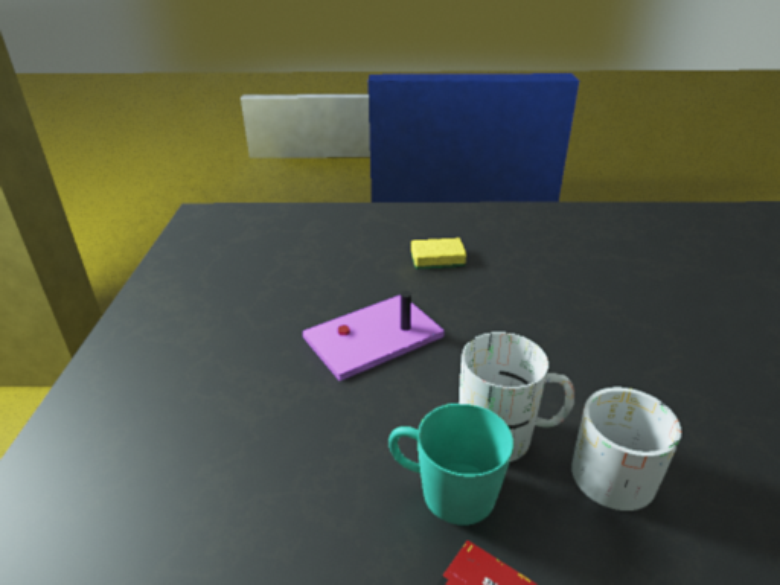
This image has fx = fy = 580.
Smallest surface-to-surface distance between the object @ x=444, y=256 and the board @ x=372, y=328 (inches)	4
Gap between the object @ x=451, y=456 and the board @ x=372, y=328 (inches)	7
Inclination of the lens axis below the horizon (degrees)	34
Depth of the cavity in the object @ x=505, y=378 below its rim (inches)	5
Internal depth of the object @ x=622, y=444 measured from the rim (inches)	3
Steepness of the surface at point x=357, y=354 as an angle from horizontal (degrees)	0
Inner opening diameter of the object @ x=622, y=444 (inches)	3
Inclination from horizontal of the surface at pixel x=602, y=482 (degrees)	88
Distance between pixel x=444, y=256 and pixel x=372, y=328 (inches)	9
